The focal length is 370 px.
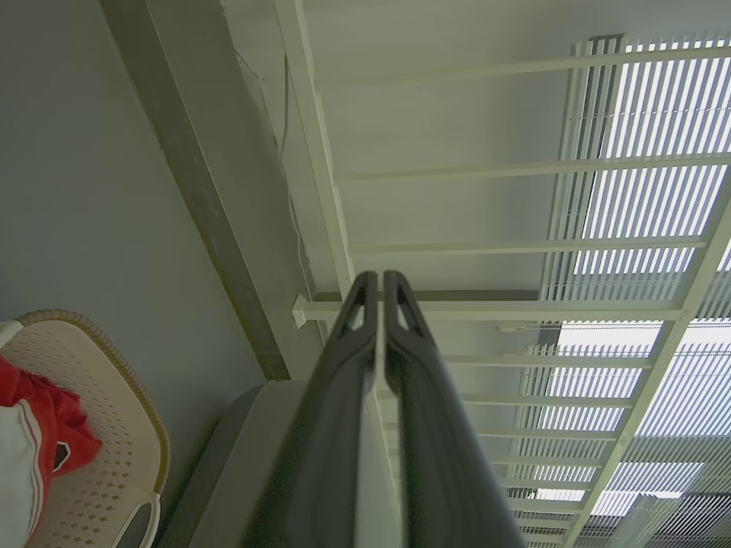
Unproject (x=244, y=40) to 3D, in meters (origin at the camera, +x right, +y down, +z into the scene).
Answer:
(-0.265, -0.509, 0.778)

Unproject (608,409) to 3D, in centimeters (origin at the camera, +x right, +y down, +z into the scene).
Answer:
(76.8, 43.0, 116.3)

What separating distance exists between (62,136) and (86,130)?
0.128 ft

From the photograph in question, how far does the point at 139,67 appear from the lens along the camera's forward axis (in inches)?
21.72

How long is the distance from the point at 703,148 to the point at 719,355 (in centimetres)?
71.9

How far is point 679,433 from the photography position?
1.309 m

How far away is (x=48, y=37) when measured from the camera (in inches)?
17.09

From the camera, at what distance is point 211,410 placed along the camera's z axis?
760 millimetres

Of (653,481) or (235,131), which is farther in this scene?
(653,481)

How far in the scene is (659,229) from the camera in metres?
0.838

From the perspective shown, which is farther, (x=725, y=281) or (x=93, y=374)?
(x=725, y=281)

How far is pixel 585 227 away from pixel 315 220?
70.0 cm

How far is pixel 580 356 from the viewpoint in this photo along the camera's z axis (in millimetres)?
1090

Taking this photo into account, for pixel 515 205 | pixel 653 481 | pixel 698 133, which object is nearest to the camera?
pixel 698 133

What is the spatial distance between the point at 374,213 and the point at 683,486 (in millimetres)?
1726

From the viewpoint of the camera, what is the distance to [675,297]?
89.5cm

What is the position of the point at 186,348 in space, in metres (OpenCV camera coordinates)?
(-0.336, 0.140, 0.693)

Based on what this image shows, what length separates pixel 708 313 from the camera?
105.7 cm

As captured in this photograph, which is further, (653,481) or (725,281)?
(653,481)

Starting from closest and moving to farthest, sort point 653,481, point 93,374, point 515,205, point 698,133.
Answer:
point 93,374, point 698,133, point 515,205, point 653,481

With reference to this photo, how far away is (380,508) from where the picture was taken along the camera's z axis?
0.720 metres

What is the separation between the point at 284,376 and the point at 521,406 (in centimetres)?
77.2

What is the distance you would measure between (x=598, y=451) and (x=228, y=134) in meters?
1.494
